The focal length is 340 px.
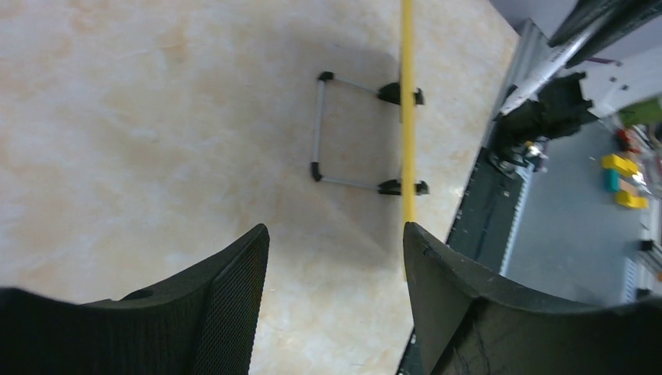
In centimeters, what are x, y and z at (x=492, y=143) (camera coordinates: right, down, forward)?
(28.4, -8.1, 61.3)

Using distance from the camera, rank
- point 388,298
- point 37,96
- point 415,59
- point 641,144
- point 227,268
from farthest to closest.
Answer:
point 641,144, point 415,59, point 388,298, point 37,96, point 227,268

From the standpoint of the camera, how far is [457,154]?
56.9 cm

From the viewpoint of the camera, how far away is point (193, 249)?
1.164 feet

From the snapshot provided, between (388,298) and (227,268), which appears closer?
(227,268)

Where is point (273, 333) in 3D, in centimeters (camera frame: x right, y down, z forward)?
(-7.0, 16.2, 37.5)

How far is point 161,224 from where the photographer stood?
345 mm

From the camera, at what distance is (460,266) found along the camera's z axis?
97 mm

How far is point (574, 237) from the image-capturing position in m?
0.668

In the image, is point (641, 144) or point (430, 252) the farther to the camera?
point (641, 144)

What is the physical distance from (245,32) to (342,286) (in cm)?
34.7

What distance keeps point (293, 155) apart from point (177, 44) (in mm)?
185

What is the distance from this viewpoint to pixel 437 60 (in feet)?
1.943

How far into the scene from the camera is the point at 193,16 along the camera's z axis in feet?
1.327

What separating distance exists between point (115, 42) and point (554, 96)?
23.99 inches

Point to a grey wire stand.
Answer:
(318,129)

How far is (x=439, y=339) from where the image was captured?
0.095 metres

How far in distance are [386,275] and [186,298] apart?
41.3cm
